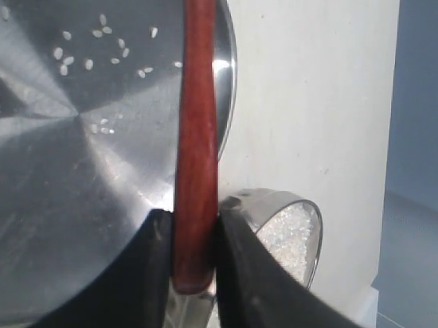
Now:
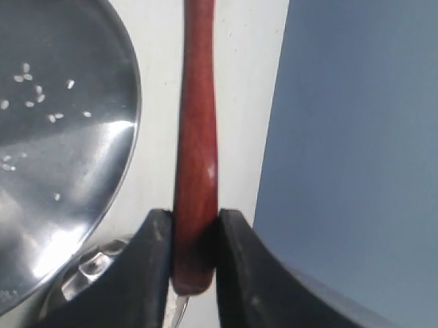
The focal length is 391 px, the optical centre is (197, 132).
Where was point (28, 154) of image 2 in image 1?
[124, 114]
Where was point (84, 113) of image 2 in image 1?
[175, 63]
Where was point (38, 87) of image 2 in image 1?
[120, 41]
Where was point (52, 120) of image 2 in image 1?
[142, 75]
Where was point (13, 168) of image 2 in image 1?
[112, 131]
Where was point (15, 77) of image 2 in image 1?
[94, 32]
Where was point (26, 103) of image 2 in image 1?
[111, 60]
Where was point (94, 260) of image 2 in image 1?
hidden
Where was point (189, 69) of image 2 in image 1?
moved
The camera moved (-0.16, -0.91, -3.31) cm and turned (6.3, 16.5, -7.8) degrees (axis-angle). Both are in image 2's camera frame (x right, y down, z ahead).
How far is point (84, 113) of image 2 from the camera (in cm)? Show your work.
In image 1: (175, 63)
Lens distortion: small
With the camera's turn undone = (175, 63) rotated by (-6.3, -16.5, 7.8) degrees = (66, 94)
Disparity in y = 94 - 113 = -19 px
Pixels from centre = 94 - 132 = -38 px
Depth = (focal length * move down - pixels from centre * move ahead) / disparity = (391 * (-0.91) - (-38) * (-3.31)) / (-19) = (-355.81 - 125.78) / (-19) = -481.59 / (-19) = 25.3 cm
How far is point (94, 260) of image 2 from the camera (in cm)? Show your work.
In image 1: hidden, so can't triangulate
Estimated depth: about 26.4 cm
